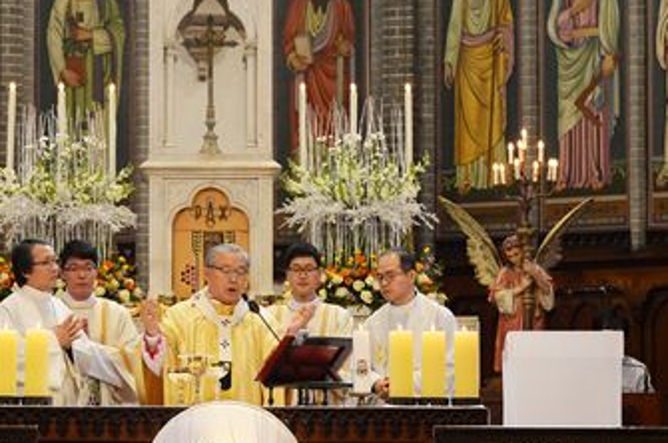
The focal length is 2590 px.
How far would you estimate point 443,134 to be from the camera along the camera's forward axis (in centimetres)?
2498

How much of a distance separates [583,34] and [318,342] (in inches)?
498

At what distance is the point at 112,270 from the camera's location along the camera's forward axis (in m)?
19.0

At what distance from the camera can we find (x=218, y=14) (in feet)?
55.1

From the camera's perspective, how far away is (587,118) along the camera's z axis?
79.7 ft

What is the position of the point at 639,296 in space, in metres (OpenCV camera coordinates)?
(2.75, 0.67, 23.50)

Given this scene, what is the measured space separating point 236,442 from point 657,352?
11.8 meters

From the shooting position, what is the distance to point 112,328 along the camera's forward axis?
566 inches

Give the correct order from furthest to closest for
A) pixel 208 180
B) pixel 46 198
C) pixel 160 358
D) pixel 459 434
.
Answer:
pixel 46 198 → pixel 208 180 → pixel 160 358 → pixel 459 434

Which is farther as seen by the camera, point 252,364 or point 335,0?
point 335,0

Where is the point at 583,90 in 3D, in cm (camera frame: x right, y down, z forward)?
(233, -122, 2437)

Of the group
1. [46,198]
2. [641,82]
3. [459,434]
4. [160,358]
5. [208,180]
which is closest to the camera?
[459,434]

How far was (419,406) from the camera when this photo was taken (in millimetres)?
12623

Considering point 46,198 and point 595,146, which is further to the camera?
point 595,146

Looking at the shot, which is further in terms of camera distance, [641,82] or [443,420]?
[641,82]

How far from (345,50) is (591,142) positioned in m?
2.63

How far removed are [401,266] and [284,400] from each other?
1305 mm

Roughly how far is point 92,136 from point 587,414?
8662 millimetres

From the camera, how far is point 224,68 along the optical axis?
663 inches

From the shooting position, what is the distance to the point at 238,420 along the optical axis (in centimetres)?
1206

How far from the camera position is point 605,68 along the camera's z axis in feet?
79.6

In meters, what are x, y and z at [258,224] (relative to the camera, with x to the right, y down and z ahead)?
(-0.48, 0.02, 16.42)

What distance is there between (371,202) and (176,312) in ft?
18.8
